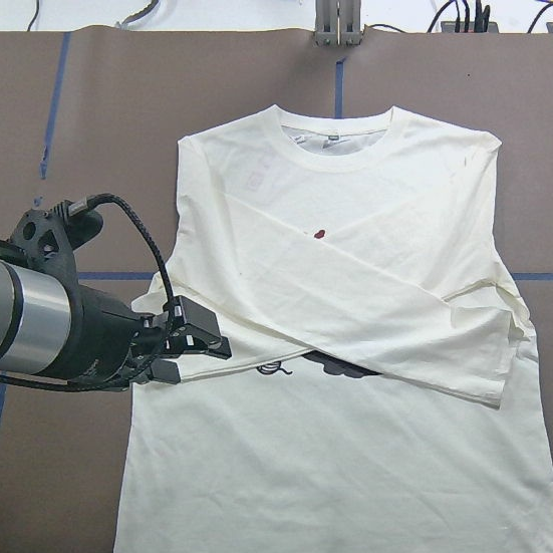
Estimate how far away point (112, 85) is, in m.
1.000
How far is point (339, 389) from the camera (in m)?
0.841
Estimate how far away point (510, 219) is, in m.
0.932
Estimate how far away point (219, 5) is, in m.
1.202
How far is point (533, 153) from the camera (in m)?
0.974
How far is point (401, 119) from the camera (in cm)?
97.8
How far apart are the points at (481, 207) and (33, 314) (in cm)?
61.7
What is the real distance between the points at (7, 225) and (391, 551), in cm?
65.2
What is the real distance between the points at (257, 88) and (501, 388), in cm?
55.3
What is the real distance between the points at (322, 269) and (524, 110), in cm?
37.9
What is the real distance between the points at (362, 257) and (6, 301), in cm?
51.5
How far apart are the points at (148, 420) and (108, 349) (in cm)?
30.8
